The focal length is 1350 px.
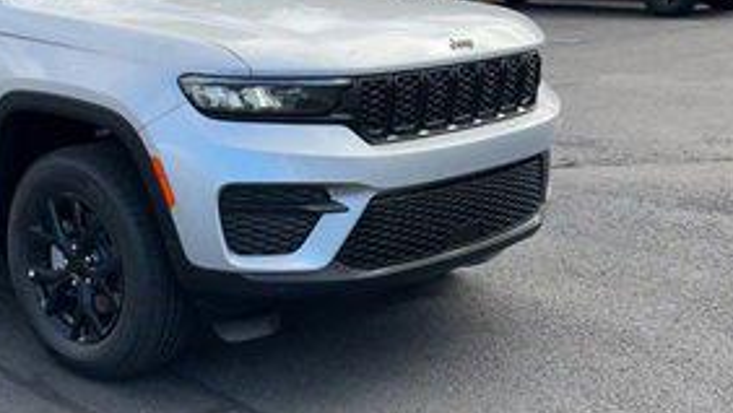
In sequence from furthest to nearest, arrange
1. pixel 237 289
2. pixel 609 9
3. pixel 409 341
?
1. pixel 609 9
2. pixel 409 341
3. pixel 237 289

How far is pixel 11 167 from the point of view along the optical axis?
500cm

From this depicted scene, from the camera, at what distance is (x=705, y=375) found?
16.5ft

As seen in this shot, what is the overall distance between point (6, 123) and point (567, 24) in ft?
48.4

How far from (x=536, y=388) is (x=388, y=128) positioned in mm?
1096

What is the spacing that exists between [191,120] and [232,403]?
3.35 feet

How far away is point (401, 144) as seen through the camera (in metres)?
4.51

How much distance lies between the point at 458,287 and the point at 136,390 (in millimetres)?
1763

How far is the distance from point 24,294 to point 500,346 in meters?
1.82

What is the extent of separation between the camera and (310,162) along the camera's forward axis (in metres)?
4.25

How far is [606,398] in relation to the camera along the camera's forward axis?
15.7 ft

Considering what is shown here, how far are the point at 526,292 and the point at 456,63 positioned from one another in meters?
1.53

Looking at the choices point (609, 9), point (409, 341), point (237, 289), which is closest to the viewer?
point (237, 289)

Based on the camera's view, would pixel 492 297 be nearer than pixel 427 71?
No

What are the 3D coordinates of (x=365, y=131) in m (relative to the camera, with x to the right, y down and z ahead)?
(-0.01, -0.25, 4.43)

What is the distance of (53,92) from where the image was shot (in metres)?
4.60

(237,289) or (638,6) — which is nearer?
(237,289)

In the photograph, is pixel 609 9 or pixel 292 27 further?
pixel 609 9

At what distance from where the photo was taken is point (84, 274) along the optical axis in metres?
4.76

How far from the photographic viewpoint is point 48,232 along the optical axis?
15.9 feet

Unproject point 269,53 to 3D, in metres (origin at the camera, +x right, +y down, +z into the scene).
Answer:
(-0.31, -0.49, 4.29)

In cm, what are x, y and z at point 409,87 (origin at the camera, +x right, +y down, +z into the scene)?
(14, -40, 454)

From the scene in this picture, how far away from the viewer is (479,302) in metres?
5.76
